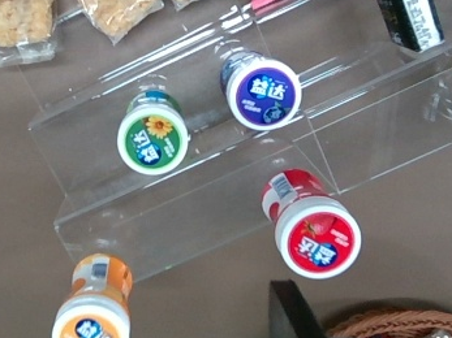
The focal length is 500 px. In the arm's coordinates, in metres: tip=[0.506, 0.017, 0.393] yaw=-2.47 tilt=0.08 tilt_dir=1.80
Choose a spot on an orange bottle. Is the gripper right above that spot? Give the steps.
Orange bottle: at (93, 313)
Going straight down, the gripper lands at: (157, 123)
Offset right in the image ≈ -0.044 m
Offset up in the image ≈ -0.122 m
Image right, in the arm's axes = (cos(yaw), sin(yaw)) = (cos(-2.47), sin(-2.47)) = (-0.783, -0.622)
Image up, in the arm's axes = (-sin(yaw), cos(yaw)) = (0.622, -0.783)
Move = offset right × image right + offset up × image up = -0.044 × (-0.783, -0.622) + (-0.122) × (0.622, -0.783) = (-0.041, 0.123) m
New position = tip + move = (0.506, 0.017) + (-0.041, 0.123) = (0.465, 0.140) m
Distance to move = √((-0.041)² + 0.123²) = 0.130 m
Lined up (within 0.02 m)? 0.130 ≥ 0.02, so no
